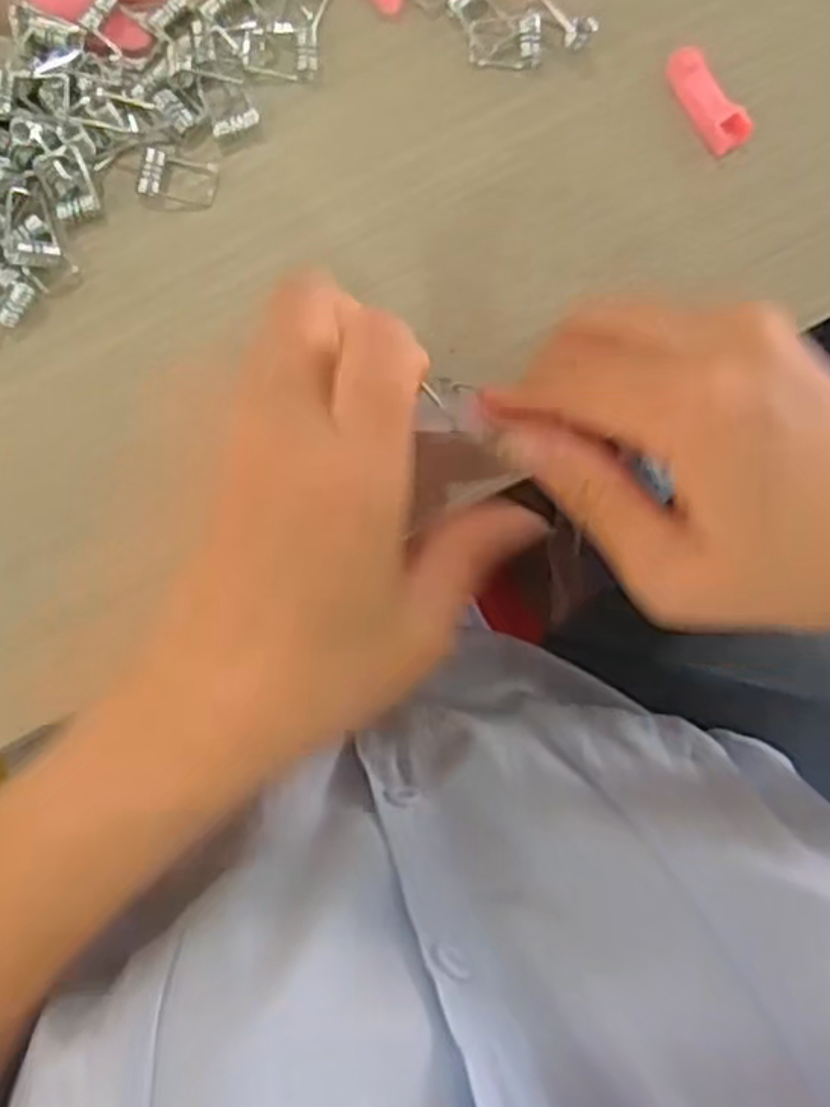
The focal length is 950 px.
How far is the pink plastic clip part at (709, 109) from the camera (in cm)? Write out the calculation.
Opposite edges: (671, 54), (741, 147)
Physical span: about 3.7 cm
Span in pixels = sqrt((741 - 671)^2 + (147 - 54)^2) = 116 px
Depth = focal length * physical span / span in pixels = 950 * 3.7 / 116 = 30.3 cm
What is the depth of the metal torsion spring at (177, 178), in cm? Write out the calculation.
Opposite edges: (135, 178), (219, 178)
Physical span: about 2.5 cm
Span in pixels = 219 - 135 = 84 px
Depth = focal length * physical span / span in pixels = 950 * 2.5 / 84 = 28.3 cm
